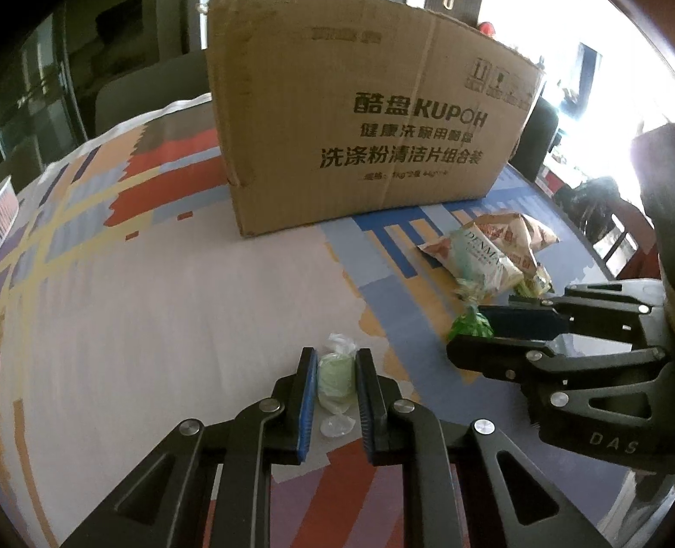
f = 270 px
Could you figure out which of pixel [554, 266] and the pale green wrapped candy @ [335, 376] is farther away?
pixel [554, 266]
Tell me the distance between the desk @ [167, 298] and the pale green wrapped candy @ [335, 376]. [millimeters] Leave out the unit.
111
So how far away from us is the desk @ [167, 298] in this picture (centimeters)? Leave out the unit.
13.8
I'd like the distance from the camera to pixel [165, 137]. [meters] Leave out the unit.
0.278
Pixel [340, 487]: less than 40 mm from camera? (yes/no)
no
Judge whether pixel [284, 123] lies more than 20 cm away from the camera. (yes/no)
no
